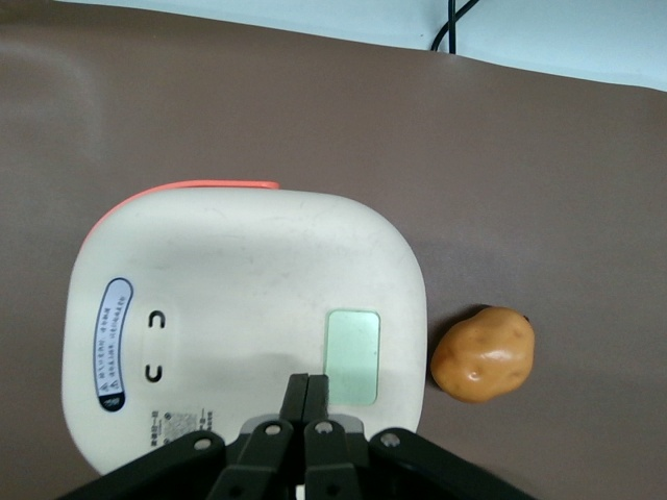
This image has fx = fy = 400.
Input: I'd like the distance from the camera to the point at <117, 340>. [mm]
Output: Roughly 193 millimetres from the viewpoint.
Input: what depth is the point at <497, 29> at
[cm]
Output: Roughly 39.8 centimetres.
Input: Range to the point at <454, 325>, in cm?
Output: That's 35.1 centimetres.
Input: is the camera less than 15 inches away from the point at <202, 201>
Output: Yes.
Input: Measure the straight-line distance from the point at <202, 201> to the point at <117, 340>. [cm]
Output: 7.9 centimetres
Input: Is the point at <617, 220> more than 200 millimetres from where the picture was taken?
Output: Yes.
